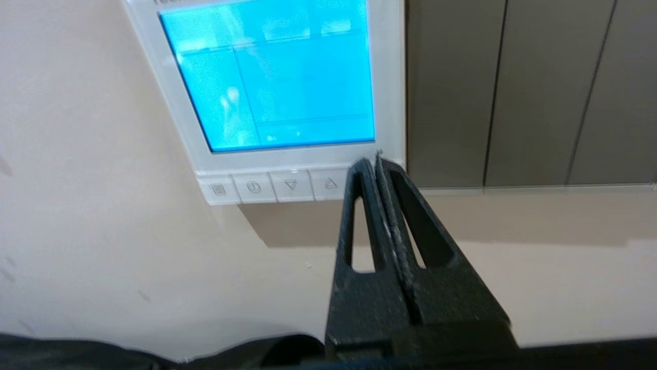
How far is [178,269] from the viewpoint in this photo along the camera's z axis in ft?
0.631

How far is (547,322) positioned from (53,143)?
0.270 m

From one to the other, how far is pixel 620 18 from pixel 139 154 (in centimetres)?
17.6

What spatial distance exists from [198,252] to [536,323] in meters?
0.195

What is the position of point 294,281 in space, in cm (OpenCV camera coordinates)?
(-2.1, 5.3, 18.8)

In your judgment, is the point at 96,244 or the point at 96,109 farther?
the point at 96,244

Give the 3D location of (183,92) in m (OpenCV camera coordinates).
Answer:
(-0.050, -0.032, 0.110)

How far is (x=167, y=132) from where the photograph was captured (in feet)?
0.457

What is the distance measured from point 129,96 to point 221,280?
0.368ft

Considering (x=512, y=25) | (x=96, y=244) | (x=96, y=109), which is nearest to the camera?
(x=512, y=25)

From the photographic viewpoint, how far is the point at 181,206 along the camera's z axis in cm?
16.3

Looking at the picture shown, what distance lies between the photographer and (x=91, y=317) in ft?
0.764

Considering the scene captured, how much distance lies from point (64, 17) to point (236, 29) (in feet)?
0.231

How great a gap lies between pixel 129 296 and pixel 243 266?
0.297 feet

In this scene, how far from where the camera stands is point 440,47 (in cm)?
9.7

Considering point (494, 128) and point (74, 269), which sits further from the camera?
point (74, 269)

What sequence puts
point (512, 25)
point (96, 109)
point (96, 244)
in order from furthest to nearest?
point (96, 244)
point (96, 109)
point (512, 25)

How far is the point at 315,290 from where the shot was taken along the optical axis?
191 millimetres

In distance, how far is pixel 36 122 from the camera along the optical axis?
142 millimetres

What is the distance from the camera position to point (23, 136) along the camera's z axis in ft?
0.483

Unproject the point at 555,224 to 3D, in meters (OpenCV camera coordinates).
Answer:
(0.100, 0.016, 0.148)

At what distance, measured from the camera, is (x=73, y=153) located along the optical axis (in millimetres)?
150
